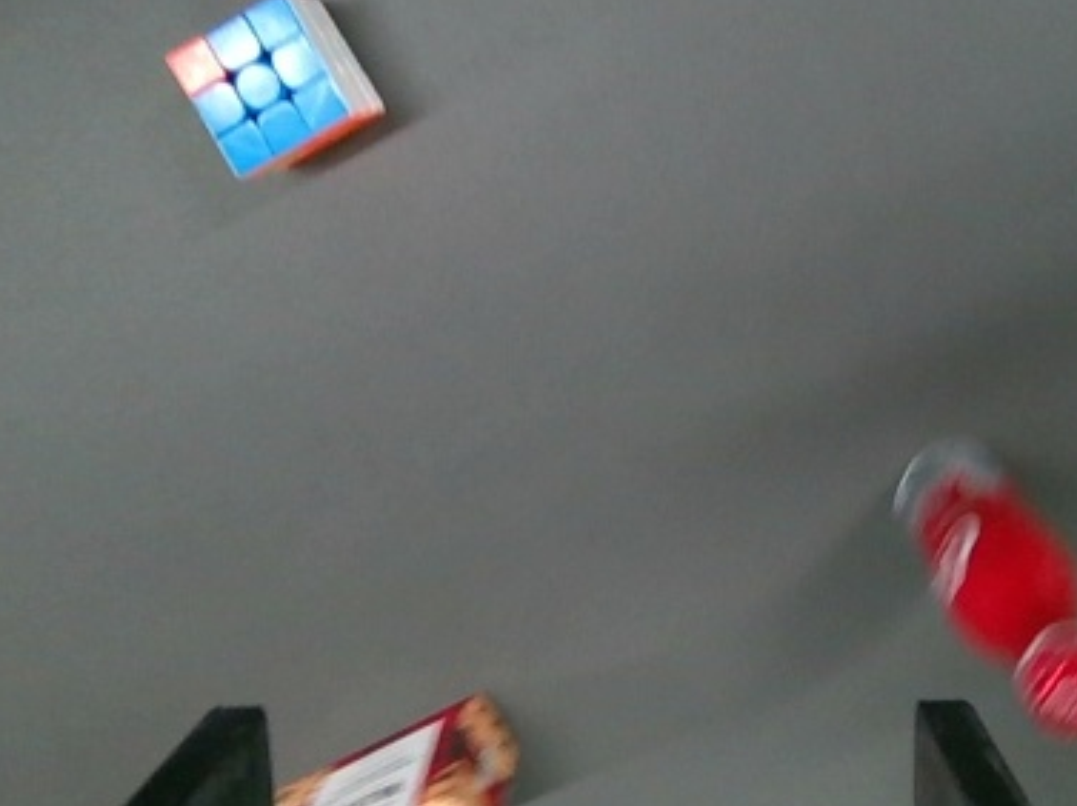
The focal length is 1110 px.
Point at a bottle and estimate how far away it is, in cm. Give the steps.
Pixel: (1004, 573)
Edges: (960, 632), (1064, 547)
Size in pixels = √((1064 − 960)² + (632 − 547)²) = 134 px
Physical size ≈ 5.4 cm
Depth = focal length × physical size ÷ size in pixels = 1110 × 5.4 ÷ 134 = 44.7 cm
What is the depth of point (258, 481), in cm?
54.0
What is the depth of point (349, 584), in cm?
55.4
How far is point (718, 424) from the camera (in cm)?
53.3
